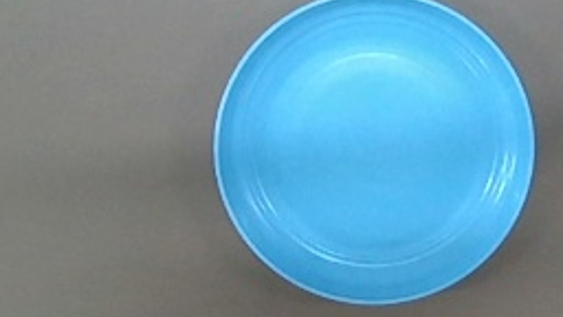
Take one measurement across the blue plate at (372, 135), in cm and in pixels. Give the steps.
True size: about 19.7 cm
Edges: (214, 147), (533, 147)
Size in the image = 533 - 214 = 319 px
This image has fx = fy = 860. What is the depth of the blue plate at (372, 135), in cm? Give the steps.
Depth = focal length * true size / size in the image = 860 * 19.7 / 319 = 53.1 cm
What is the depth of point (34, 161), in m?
0.548
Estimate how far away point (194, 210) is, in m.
0.555
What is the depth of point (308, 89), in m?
0.537
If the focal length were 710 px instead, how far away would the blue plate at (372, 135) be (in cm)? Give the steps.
Depth = focal length * true size / size in the image = 710 * 19.7 / 319 = 43.8 cm
